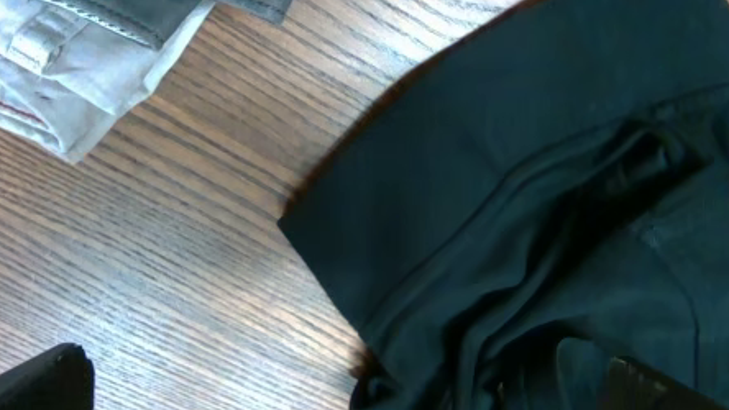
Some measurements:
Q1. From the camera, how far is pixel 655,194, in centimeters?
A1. 19.6 centimeters

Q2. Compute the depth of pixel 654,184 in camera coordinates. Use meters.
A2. 0.199 meters

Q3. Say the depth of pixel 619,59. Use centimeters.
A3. 20.5 centimeters

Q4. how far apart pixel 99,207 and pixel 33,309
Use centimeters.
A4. 5.3 centimeters

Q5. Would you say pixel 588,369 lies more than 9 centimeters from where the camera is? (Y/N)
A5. Y

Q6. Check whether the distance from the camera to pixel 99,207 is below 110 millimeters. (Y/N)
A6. N

